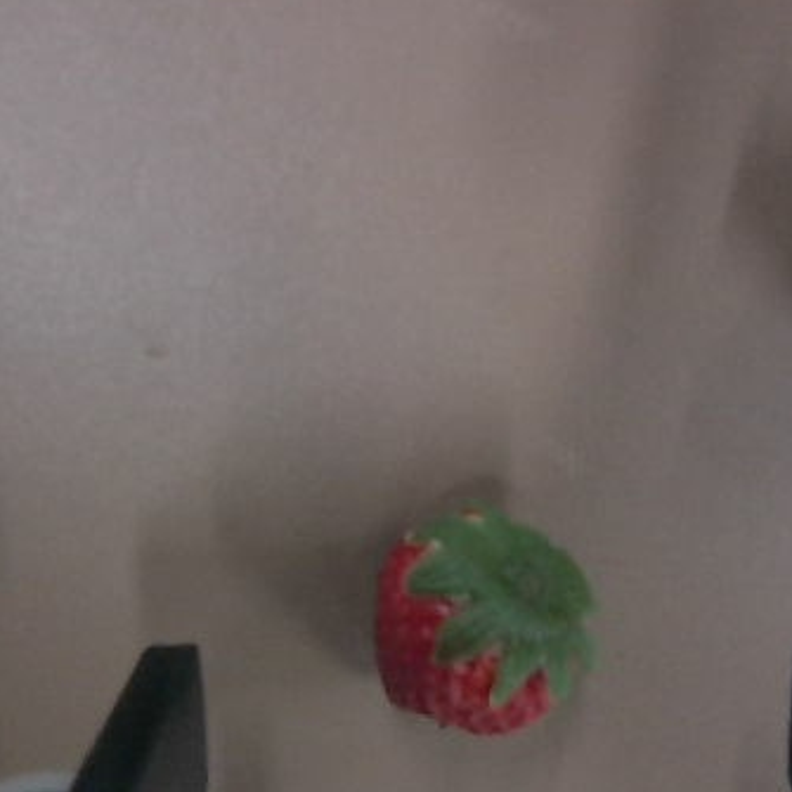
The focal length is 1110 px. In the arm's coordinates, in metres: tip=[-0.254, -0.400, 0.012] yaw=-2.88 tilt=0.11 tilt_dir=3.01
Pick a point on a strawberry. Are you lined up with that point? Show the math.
Strawberry: pixel (483, 646)
Going straight down, the gripper lands at: (495, 687)
Error right in the image ≈ -0.003 m
Error up in the image ≈ 0.009 m
Image right, in the arm's axes = (cos(yaw), sin(yaw)) = (cos(-2.88), sin(-2.88)) = (-0.966, -0.259)
Image up, in the arm's axes = (-sin(yaw), cos(yaw)) = (0.259, -0.966)
Move = error right × image right + error up × image up = -0.003 × (-0.966, -0.259) + 0.009 × (0.259, -0.966) = (0.005, -0.008) m
New position = tip + move = (-0.254, -0.400) + (0.005, -0.008) = (-0.249, -0.408) m
Distance to move = √(0.005² + (-0.008)²) = 0.009 m
Lined up (within 0.02 m)? 0.009 < 0.02, so yes
